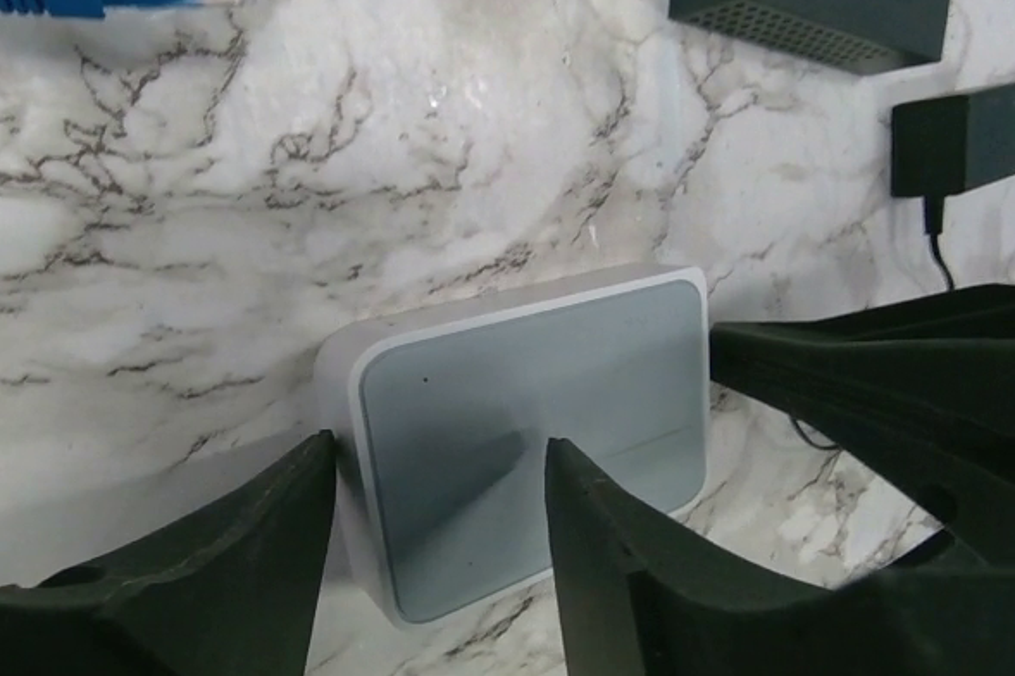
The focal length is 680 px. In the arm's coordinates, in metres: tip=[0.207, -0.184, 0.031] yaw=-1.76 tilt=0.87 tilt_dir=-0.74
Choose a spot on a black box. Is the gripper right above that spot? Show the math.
Black box: at (857, 9)
Going straight down, the gripper lands at: (441, 455)
Error right in the picture ≈ 0.132 m
Error up in the picture ≈ 0.112 m
Picture right, in the arm's axes = (cos(yaw), sin(yaw)) = (cos(-1.76), sin(-1.76)) = (-0.188, -0.982)
Picture up, in the arm's axes = (-sin(yaw), cos(yaw)) = (0.982, -0.188)
Move = error right × picture right + error up × picture up = 0.132 × (-0.188, -0.982) + 0.112 × (0.982, -0.188) = (0.085, -0.151) m
Goal = tip + move = (0.207, -0.184) + (0.085, -0.151) = (0.292, -0.335) m
Distance to move = √(0.085² + (-0.151)²) = 0.173 m
Lined up (within 0.02 m)? 0.173 ≥ 0.02, so no
